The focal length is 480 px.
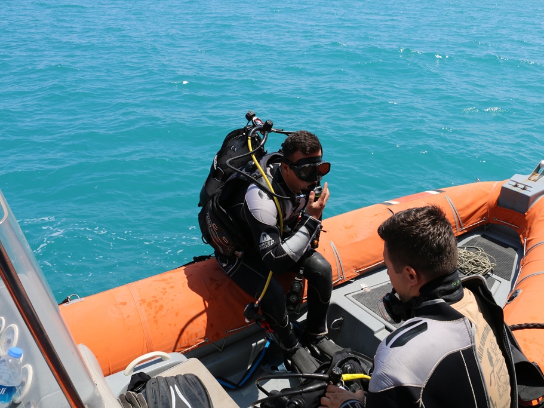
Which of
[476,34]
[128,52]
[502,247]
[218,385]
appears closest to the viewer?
[218,385]

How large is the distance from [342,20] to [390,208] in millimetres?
15192

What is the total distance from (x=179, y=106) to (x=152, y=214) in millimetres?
4046

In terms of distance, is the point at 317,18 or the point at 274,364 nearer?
the point at 274,364

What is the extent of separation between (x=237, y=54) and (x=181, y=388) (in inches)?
496

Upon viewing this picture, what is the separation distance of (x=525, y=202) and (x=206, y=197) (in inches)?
113

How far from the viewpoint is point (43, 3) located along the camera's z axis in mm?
18565

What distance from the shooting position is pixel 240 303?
303cm

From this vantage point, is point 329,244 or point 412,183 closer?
point 329,244

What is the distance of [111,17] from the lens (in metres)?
16.9

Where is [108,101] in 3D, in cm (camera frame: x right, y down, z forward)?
(-347, -217, 1022)

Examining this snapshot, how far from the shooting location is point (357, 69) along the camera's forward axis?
12.5 meters

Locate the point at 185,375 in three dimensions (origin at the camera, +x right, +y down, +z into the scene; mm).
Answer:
(-372, 738, 2061)

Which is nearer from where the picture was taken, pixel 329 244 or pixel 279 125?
pixel 329 244

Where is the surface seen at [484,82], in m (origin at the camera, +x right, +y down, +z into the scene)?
(5.38, -3.07, 11.93)

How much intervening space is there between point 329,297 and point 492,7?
2270 cm

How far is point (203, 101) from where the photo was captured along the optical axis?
34.0ft

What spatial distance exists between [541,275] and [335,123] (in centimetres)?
659

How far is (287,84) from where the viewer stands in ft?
37.6

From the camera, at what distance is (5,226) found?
51.7 inches

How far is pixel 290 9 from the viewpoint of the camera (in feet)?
62.8

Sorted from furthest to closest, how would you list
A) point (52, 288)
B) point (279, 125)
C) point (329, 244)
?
point (279, 125)
point (52, 288)
point (329, 244)

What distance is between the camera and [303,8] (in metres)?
19.5
